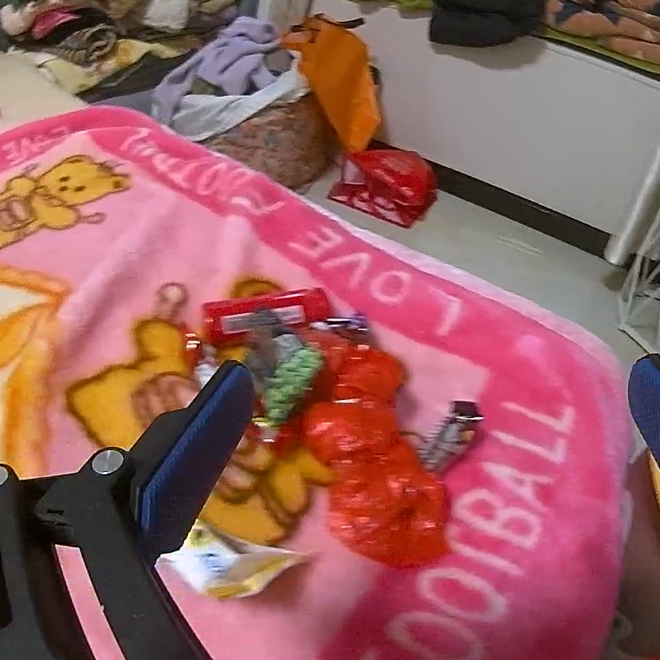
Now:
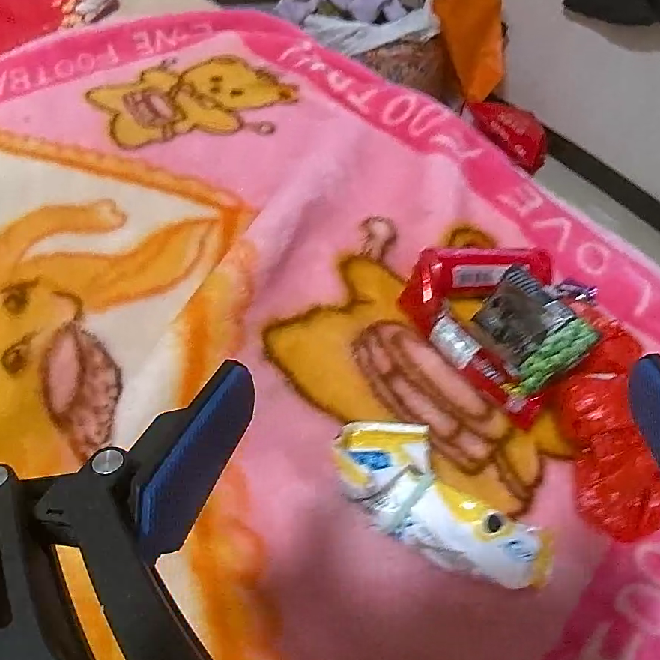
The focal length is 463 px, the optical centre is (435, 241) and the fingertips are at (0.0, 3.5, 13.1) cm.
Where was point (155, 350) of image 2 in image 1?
out of view
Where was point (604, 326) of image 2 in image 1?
[343, 351]
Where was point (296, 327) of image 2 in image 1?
[92, 384]
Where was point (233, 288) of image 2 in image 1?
[42, 357]
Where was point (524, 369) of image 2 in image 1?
[268, 402]
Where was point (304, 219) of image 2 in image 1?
[109, 293]
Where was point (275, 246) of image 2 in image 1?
[79, 319]
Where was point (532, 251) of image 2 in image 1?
[311, 290]
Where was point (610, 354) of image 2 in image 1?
[352, 379]
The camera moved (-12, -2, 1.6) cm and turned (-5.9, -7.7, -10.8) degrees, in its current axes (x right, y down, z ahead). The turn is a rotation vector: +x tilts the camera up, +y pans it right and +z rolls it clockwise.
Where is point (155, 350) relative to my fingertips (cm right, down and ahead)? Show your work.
In image 1: out of view, so can't triangulate
Depth by eye ≈ 19.1 cm
Right of the camera ≈ -13.6 cm
Down from the camera ≈ 5.3 cm
Offset = (right, down, depth) − fingertips = (-13.6, 5.3, 19.1) − (0.0, 3.5, 13.1) = (-13.6, 1.8, 6.0) cm
Between the fingers? no
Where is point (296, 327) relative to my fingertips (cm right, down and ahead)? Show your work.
In image 1: (92, 384)
Lens distortion: too large to triangulate
Depth by eye ≈ 24.0 cm
Right of the camera ≈ -7.5 cm
Down from the camera ≈ 4.7 cm
Offset = (right, down, depth) − fingertips = (-7.5, 4.7, 24.0) − (0.0, 3.5, 13.1) = (-7.5, 1.2, 10.9) cm
Between the fingers? no
